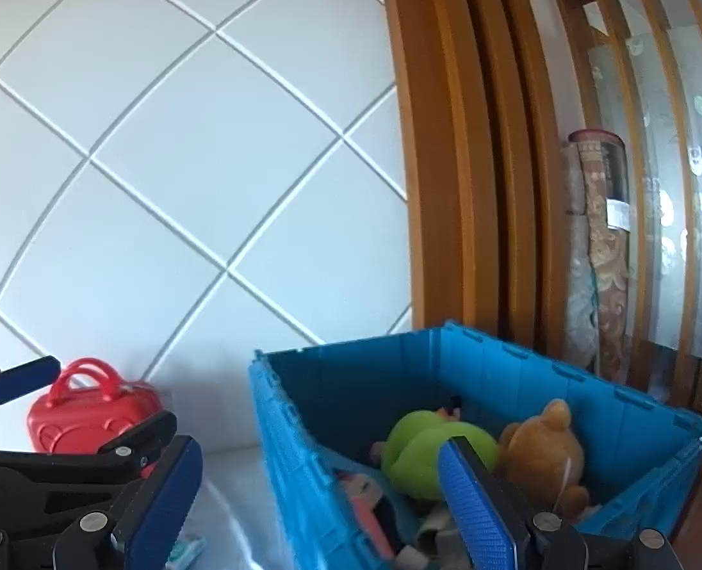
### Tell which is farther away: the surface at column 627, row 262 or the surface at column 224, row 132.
The surface at column 627, row 262

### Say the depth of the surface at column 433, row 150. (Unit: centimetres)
Around 89.1 cm

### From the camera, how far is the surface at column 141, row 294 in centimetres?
Around 78.7 cm

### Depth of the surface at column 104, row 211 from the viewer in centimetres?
Around 73.9 cm

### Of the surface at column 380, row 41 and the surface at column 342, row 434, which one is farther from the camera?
The surface at column 380, row 41

